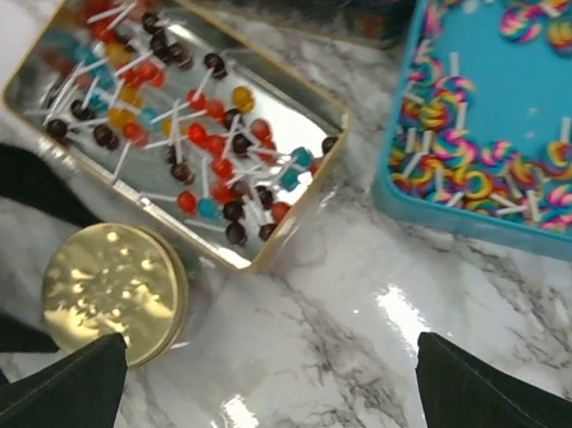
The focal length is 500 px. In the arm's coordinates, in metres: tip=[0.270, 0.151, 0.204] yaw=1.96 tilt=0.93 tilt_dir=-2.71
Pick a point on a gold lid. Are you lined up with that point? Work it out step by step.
Gold lid: at (115, 290)
Spot straight below the gripper: (297, 324)
Offset right in the image ~ -0.097 m
Offset up in the image ~ 0.022 m
Image right, in the arm's axes = (cos(yaw), sin(yaw)) = (cos(1.96), sin(1.96)) = (-0.379, 0.925)
Image up, in the arm's axes = (-sin(yaw), cos(yaw)) = (-0.925, -0.379)
Move = offset right * image right + offset up * image up = -0.097 * (-0.379, 0.925) + 0.022 * (-0.925, -0.379) = (0.016, -0.098) m
Target = tip + move = (0.270, 0.151) + (0.016, -0.098) = (0.286, 0.053) m
Distance to move = sqrt(0.016**2 + (-0.098)**2) = 0.099 m
Lined up (within 0.02 m)? 0.099 >= 0.02, so no
